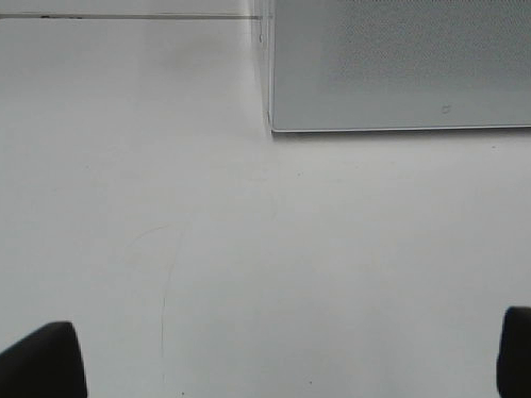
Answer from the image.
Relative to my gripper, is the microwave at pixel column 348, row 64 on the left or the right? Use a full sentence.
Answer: From the hand's current position, the microwave at pixel column 348, row 64 is to the right.
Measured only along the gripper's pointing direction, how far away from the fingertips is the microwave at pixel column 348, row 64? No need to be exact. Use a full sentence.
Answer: The axial distance from the jaws to the microwave at pixel column 348, row 64 is 0.41 meters.
